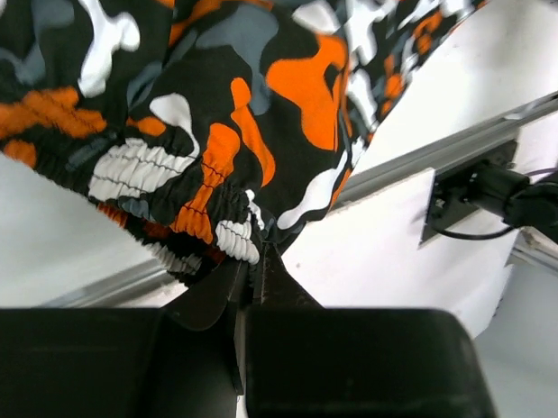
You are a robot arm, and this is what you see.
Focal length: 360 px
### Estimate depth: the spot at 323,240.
It's about 37.8cm away.

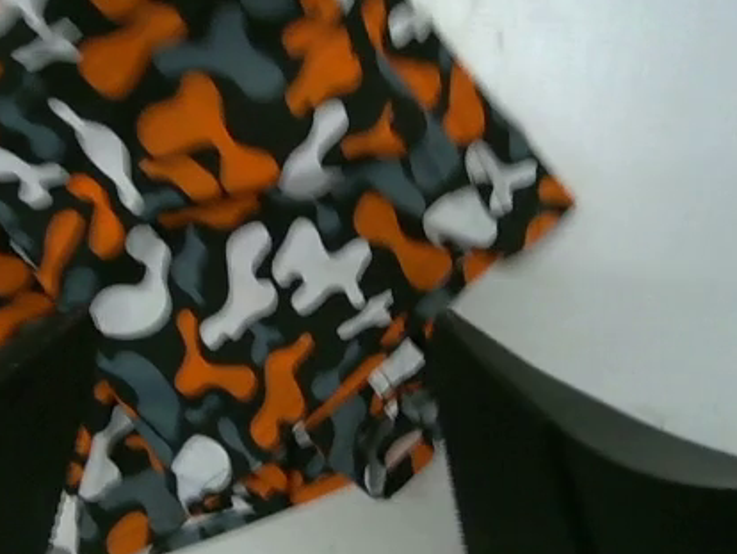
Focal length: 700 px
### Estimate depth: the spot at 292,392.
It's about 34.1cm away.

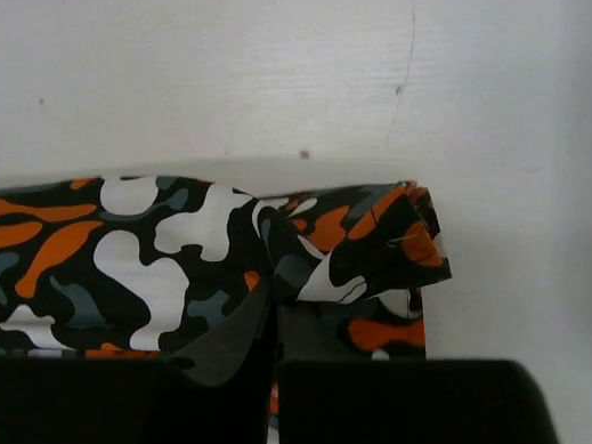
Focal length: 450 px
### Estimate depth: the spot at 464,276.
It's about 29.3cm away.

